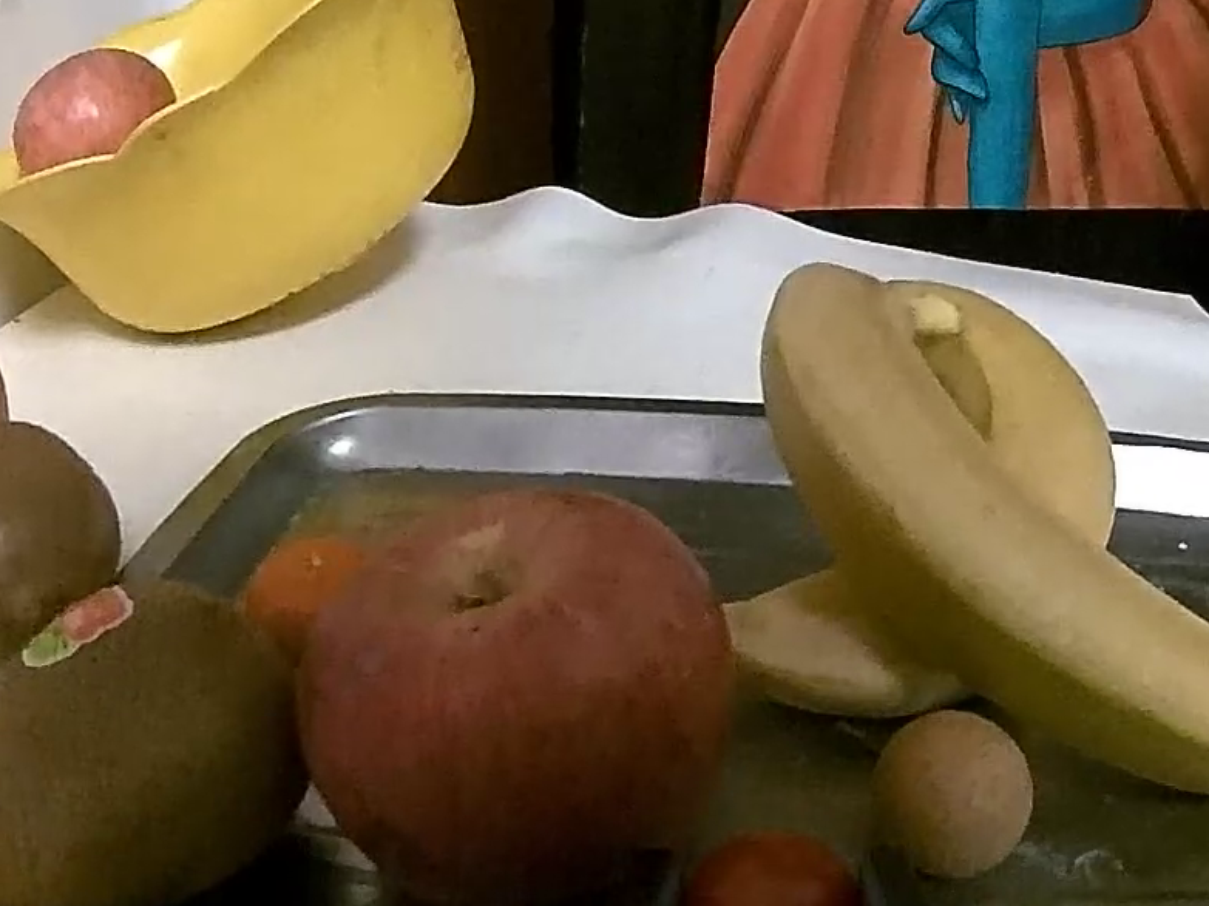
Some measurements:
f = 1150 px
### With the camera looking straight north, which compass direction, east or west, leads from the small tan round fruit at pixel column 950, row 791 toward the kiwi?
west

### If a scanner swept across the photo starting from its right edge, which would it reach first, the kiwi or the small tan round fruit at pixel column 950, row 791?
the small tan round fruit

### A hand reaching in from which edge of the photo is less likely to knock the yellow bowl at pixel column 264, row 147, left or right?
right

